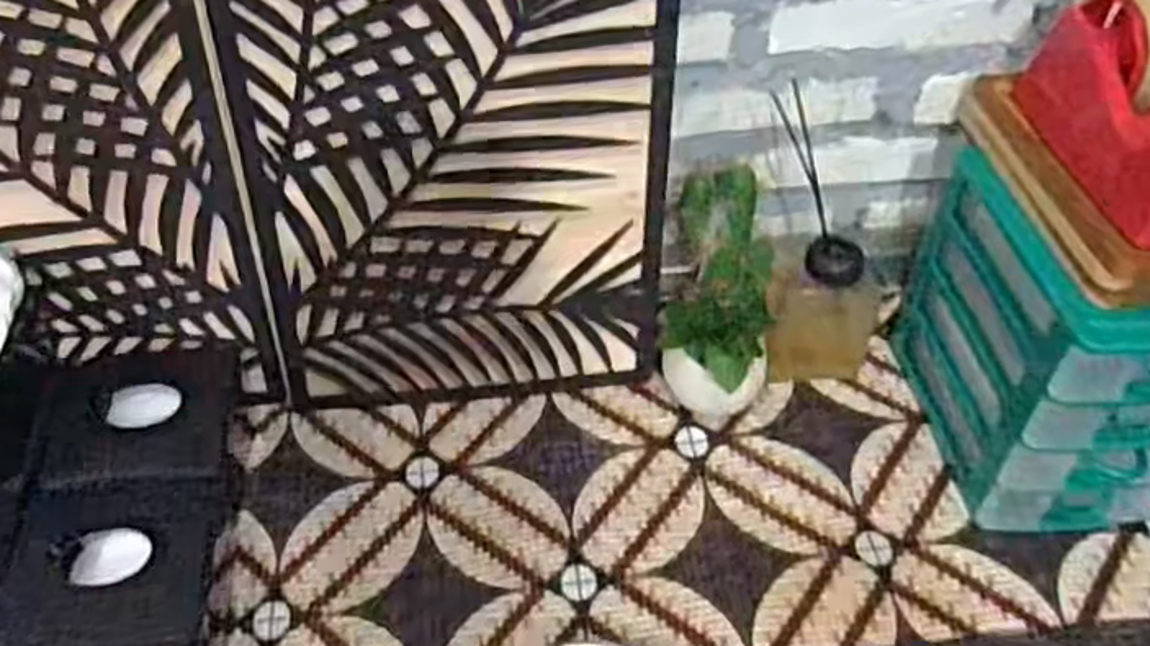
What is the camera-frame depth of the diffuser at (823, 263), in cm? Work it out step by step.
Opposite edges: (795, 81), (789, 382)
True size parallel to the image plane ≈ 23.6 cm
Size in the image = √((795 - 789)² + (382 - 81)²) = 301 px
Focal length ≈ 980 px
Depth = focal length · true size / size in the image = 980 · 23.6 / 301 = 76.8 cm
